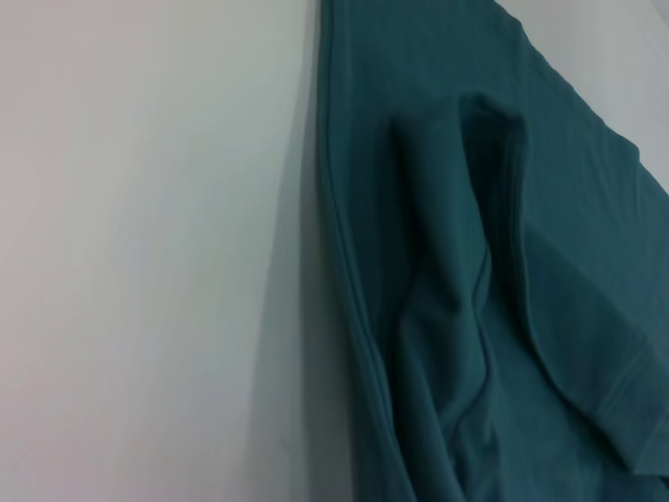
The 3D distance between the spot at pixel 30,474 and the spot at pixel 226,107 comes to 0.14 metres.
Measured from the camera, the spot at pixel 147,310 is 0.18 metres away.
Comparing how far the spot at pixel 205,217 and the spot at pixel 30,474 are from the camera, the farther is the spot at pixel 205,217.
